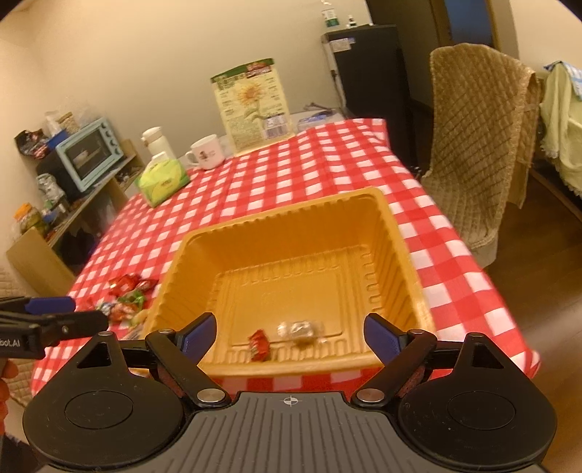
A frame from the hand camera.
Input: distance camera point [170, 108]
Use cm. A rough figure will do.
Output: 126cm.
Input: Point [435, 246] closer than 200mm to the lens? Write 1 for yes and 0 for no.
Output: 0
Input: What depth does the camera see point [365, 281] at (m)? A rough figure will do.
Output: 0.30m.
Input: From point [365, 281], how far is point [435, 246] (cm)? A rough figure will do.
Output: 10cm.
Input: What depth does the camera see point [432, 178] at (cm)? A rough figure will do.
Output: 95cm.
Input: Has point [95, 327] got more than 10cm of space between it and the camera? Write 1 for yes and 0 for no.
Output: 1
